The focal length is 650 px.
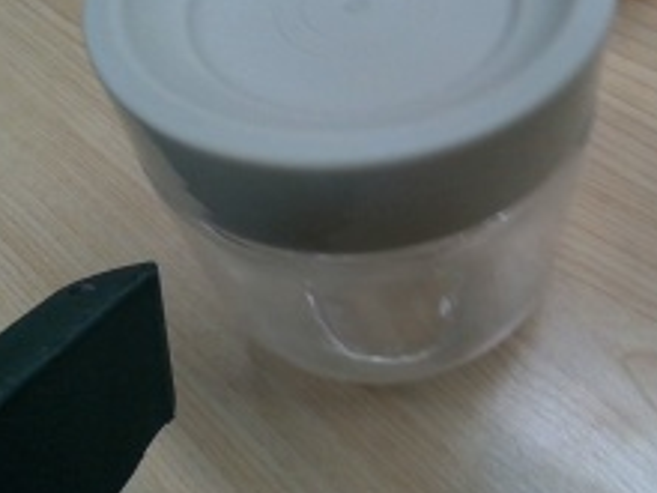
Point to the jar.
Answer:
(365, 115)

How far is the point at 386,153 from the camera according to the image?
77 mm

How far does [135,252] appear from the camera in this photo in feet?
0.601

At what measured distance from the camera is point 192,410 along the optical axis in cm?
15.6

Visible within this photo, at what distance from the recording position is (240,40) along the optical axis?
0.101 meters

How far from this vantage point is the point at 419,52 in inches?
3.72

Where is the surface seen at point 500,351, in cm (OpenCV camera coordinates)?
(4.1, 2.5, 15.1)

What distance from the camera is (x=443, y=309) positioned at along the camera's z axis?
5.88 inches

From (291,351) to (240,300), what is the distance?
0.019 metres

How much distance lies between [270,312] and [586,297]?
3.06 inches

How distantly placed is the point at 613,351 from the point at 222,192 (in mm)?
105

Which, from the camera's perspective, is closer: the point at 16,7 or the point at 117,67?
the point at 117,67

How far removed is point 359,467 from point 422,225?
7.6cm

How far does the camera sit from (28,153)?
0.209m

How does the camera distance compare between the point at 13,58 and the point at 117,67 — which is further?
the point at 13,58

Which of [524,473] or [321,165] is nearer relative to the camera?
[321,165]

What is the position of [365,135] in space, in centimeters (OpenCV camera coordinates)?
(0.5, -1.3, 7.8)

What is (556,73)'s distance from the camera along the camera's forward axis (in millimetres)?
80
